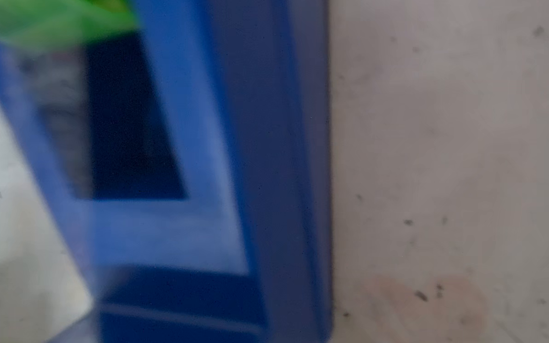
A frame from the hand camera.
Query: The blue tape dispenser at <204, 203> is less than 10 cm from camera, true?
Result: Yep.
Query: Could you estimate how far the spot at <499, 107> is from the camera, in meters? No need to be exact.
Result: 0.08 m.
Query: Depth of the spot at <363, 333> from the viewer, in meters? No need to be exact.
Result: 0.10 m.
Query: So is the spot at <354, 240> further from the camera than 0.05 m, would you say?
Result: Yep.
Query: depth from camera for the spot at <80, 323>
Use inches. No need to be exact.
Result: 3 in.
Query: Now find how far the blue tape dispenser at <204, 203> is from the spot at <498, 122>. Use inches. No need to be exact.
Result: 3 in.
